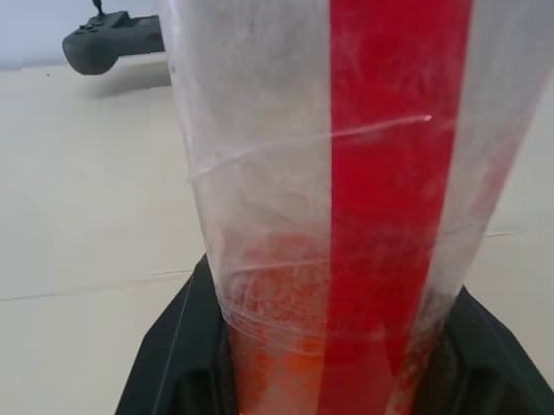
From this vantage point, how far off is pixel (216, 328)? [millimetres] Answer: About 61 millimetres
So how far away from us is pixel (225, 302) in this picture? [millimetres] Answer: About 65 millimetres
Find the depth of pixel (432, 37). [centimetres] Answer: About 6.1 centimetres
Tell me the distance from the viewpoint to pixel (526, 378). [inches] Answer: About 2.3 inches
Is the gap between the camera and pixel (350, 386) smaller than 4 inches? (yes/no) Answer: Yes
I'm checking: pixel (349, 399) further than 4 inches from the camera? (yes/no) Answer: No
